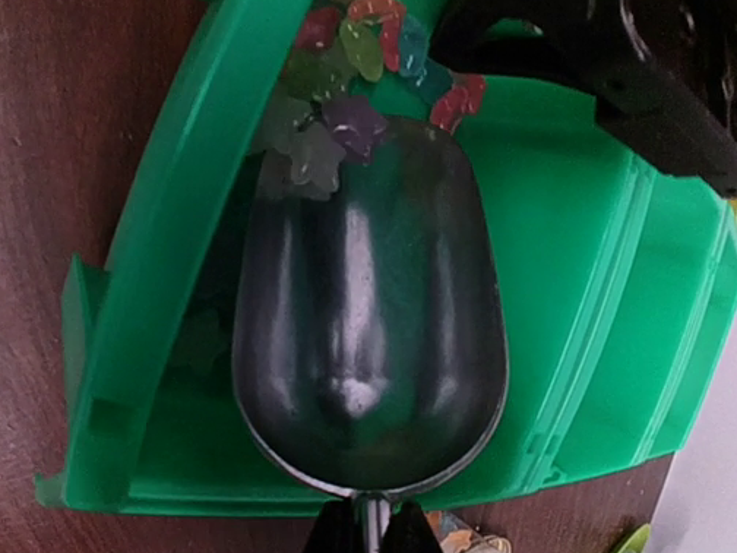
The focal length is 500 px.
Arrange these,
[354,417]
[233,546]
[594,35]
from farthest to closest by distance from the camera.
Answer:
[233,546] > [354,417] > [594,35]

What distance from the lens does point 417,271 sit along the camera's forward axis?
0.332 ft

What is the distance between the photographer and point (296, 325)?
0.10m

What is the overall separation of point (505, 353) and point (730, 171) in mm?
60

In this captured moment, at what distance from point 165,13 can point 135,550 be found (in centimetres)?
21.4

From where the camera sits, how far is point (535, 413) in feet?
0.43

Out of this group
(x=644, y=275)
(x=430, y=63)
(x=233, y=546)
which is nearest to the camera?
(x=430, y=63)

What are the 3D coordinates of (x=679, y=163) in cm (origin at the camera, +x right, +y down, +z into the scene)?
(5.8, -2.1, 7.9)

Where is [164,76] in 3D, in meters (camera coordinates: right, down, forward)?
(-0.068, -0.066, 0.145)

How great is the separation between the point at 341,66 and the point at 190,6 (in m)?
0.06

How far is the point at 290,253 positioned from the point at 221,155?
1.55 inches

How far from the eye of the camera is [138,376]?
0.08m

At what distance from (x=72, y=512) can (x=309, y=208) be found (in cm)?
16.2

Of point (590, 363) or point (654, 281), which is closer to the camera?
point (590, 363)

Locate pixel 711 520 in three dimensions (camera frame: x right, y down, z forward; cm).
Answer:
(51.3, 37.1, 56.1)

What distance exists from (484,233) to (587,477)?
0.586 feet

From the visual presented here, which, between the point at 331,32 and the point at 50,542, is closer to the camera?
the point at 331,32

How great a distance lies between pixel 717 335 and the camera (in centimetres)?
28.6

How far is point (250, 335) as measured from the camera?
0.10m

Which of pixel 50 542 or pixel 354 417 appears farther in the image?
pixel 50 542

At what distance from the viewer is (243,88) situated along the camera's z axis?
0.200ft

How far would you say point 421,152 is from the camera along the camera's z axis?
11.1 cm

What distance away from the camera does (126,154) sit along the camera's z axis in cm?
14.5
